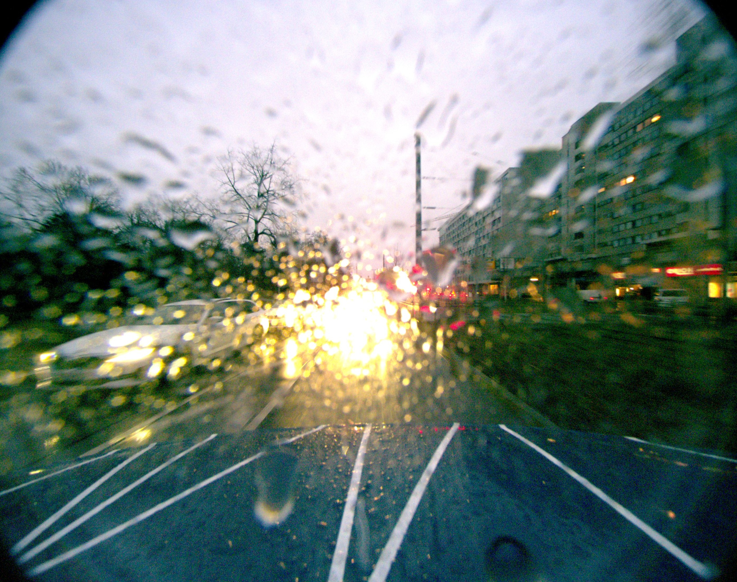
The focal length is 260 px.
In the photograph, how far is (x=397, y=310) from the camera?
22800 millimetres

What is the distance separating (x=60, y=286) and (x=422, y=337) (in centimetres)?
3068

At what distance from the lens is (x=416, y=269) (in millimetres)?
12968

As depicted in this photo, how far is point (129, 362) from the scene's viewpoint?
13.3 ft

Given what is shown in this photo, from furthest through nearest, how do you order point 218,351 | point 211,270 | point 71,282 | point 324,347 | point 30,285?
1. point 211,270
2. point 71,282
3. point 30,285
4. point 324,347
5. point 218,351

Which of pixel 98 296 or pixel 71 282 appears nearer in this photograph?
pixel 98 296

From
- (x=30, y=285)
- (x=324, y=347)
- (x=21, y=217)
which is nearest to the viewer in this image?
(x=324, y=347)

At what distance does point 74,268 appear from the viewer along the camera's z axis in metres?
21.6

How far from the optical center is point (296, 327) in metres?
11.0

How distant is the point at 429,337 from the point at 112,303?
87.9 feet

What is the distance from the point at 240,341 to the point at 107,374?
2.85 m

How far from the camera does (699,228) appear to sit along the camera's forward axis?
34797 mm

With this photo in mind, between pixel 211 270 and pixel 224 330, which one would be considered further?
pixel 211 270

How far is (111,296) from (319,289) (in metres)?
26.3

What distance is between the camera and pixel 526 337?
9648 mm

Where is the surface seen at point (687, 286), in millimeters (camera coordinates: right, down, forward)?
(40940, -1018, 33392)

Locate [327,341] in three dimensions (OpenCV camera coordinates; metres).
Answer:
(-1.42, 1.60, 8.74)

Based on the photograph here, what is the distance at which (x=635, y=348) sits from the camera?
305 inches

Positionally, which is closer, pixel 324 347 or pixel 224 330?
pixel 224 330

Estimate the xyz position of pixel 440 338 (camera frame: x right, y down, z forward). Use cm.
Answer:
(237, 151, 874)

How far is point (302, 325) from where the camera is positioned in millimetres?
11520

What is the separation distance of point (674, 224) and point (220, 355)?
61601mm

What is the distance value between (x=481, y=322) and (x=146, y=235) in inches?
977
